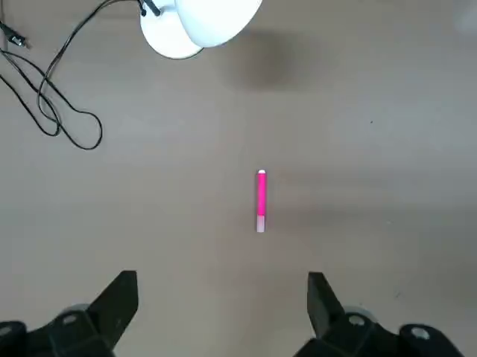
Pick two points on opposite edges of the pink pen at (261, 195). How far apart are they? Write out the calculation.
Actual span ≈ 13.4 cm
Endpoints: (261, 169), (261, 232)
Span in pixels = 232 − 169 = 63 px
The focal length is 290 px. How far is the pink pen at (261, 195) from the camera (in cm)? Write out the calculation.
Depth = focal length × actual span / span in pixels = 290 × 13.4 / 63 = 61.7 cm
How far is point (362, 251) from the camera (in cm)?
63.6
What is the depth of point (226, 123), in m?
0.595
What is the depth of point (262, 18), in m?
0.570
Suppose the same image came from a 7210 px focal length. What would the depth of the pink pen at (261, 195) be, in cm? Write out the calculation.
Depth = focal length × actual span / span in pixels = 7210 × 13.4 / 63 = 1533.6 cm
